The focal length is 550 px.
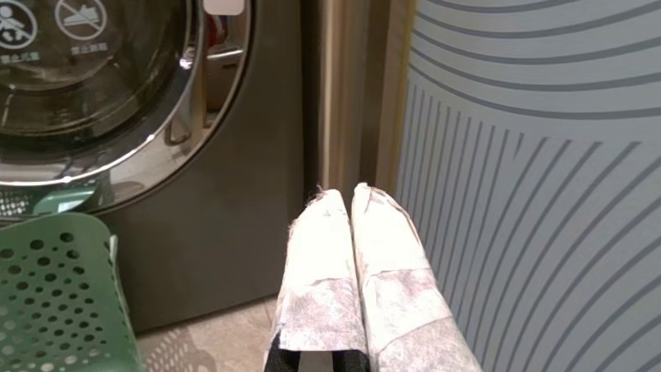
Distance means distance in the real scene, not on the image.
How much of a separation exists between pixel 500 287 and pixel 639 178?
12.3cm

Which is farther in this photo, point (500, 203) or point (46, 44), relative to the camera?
point (46, 44)

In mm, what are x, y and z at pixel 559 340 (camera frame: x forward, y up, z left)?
(283, -80, -118)

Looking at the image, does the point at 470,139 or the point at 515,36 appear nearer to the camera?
the point at 515,36

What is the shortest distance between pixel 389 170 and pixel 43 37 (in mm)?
433

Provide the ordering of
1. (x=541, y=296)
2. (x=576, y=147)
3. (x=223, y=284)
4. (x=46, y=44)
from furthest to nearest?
1. (x=223, y=284)
2. (x=46, y=44)
3. (x=541, y=296)
4. (x=576, y=147)

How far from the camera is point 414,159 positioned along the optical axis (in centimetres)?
39.7

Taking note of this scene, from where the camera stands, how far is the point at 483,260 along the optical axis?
33.4 centimetres

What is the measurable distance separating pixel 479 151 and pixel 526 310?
92 mm

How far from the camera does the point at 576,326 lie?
10.62 inches

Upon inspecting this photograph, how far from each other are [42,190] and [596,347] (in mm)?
660

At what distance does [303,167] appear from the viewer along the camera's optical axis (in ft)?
2.85

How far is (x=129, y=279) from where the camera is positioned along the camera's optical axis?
0.84 meters

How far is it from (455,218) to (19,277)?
64.3cm

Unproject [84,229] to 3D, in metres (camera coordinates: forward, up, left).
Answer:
(0.724, -0.059, 0.335)

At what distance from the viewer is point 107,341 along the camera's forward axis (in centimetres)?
83.9

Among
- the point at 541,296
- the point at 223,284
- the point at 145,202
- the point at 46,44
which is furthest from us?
the point at 223,284

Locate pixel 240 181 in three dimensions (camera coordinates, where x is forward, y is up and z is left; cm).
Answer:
(81.2, 0.6, 13.6)

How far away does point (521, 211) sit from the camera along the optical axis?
289 millimetres

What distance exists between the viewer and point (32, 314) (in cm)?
76.4

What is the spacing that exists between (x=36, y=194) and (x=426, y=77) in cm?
55.9

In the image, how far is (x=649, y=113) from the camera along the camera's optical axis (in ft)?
0.68

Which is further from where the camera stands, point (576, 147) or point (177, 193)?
point (177, 193)
